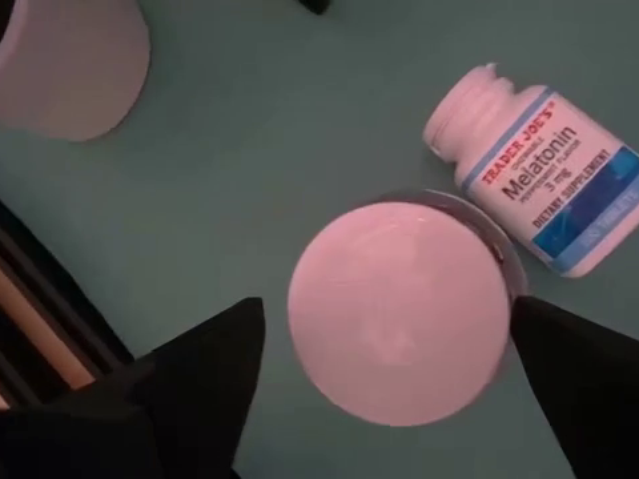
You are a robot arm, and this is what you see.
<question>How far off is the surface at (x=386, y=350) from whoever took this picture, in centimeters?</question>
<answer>It's about 9.4 centimeters away.</answer>
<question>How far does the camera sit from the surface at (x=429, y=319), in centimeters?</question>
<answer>About 9.1 centimeters from the camera.</answer>
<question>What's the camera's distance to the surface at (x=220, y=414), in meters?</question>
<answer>Roughly 0.082 meters from the viewpoint.</answer>
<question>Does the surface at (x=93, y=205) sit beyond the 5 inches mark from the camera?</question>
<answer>Yes</answer>
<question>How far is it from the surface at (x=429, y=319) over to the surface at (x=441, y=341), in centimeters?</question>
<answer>Roughly 0.5 centimeters.</answer>
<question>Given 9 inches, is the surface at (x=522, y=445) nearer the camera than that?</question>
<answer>Yes</answer>
